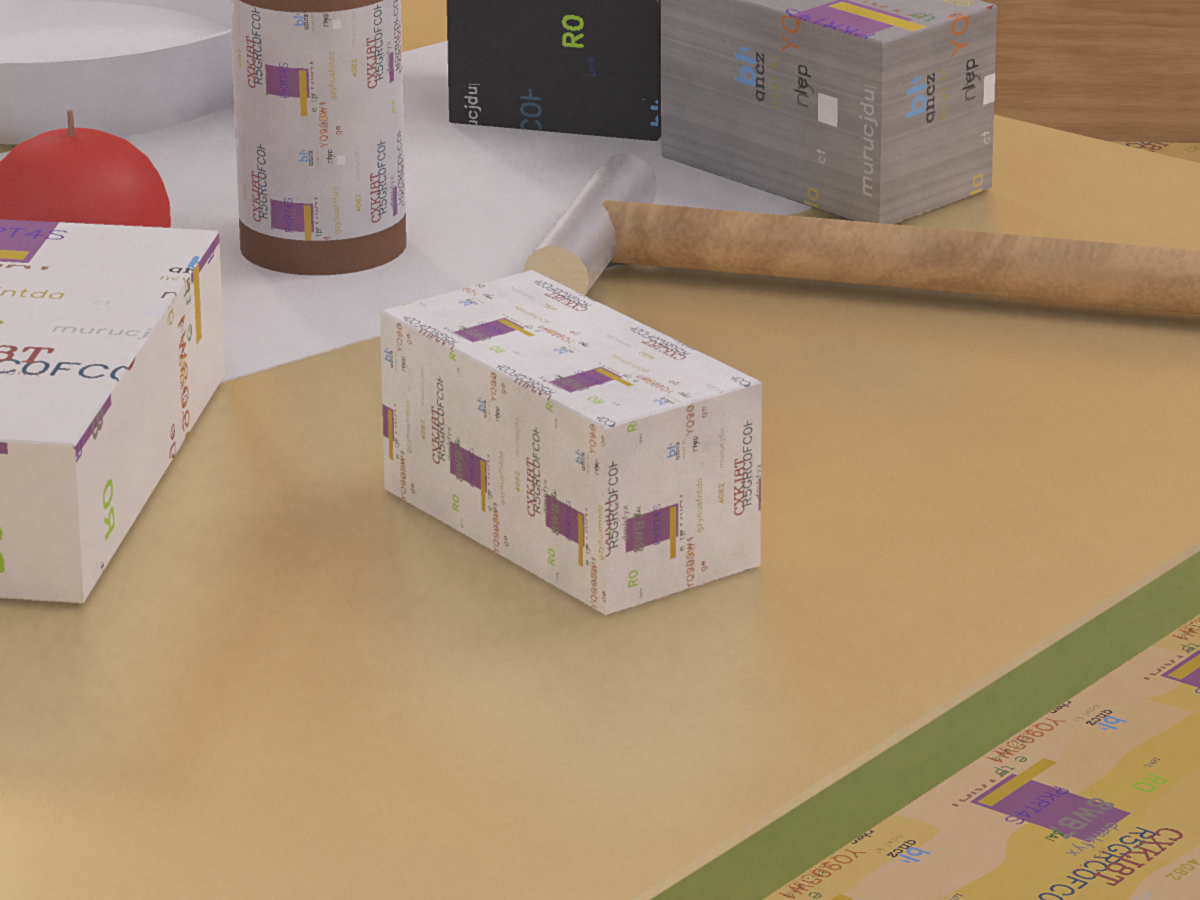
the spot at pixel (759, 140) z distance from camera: 1.94 m.
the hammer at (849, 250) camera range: 1.84 m.
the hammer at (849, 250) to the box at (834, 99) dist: 0.09 m.
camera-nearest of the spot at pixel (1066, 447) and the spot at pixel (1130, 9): The spot at pixel (1066, 447).
